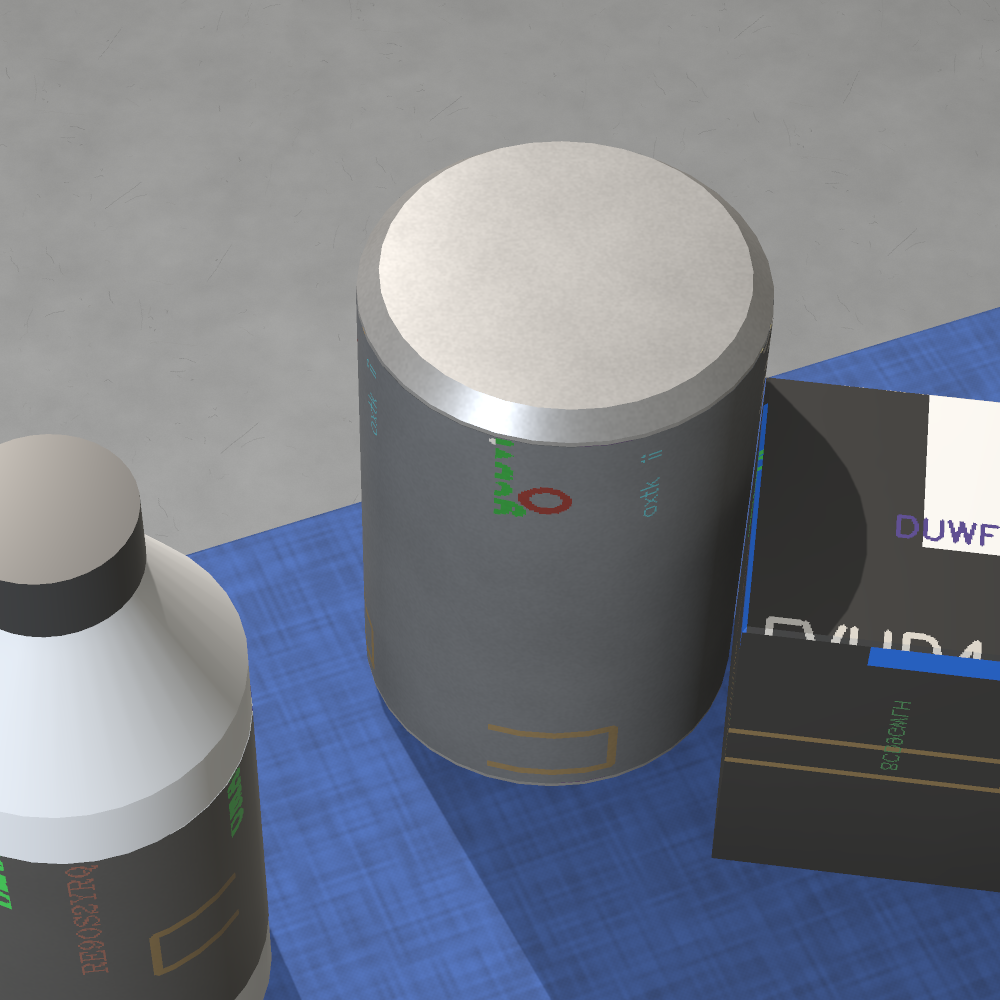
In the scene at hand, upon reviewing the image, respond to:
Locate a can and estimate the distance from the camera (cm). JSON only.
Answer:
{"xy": [557, 455], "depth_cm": 49.4}

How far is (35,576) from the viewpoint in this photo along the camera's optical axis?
436 mm

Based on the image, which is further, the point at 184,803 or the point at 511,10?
the point at 511,10

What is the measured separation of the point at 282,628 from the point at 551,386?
0.412 feet

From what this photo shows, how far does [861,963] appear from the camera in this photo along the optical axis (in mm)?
549

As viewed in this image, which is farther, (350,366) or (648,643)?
(350,366)

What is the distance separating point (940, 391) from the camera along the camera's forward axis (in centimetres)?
64.4

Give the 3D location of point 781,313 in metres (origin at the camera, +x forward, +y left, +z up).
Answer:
(1.869, -0.181, 0.120)

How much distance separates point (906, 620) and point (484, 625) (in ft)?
0.256

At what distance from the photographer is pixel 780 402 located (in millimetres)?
542

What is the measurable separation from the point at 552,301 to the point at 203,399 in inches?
51.95

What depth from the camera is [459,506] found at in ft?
1.677

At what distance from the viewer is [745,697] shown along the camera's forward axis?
52.2cm

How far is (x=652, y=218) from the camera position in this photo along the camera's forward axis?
1.708ft

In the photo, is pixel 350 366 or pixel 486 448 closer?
pixel 486 448

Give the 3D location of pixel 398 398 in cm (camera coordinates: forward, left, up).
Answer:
(50.4, 1.8, 1.8)

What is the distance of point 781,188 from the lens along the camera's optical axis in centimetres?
194.3

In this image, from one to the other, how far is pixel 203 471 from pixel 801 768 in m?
1.262
